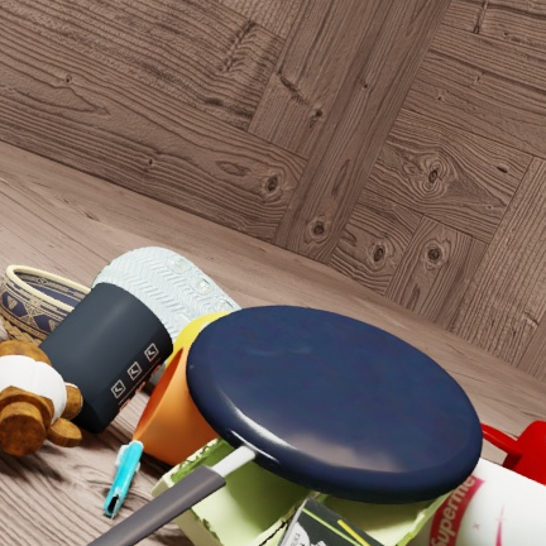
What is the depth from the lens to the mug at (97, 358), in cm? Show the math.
Opposite edges: (162, 324), (71, 420)
Physical size parallel to the image plane: about 9.2 cm
Apparent size = sqrt((162 - 71)^2 + (420 - 324)^2) = 132 px
Focal length: about 1160 px
Depth = focal length * physical size / apparent size = 1160 * 9.2 / 132 = 80.8 cm
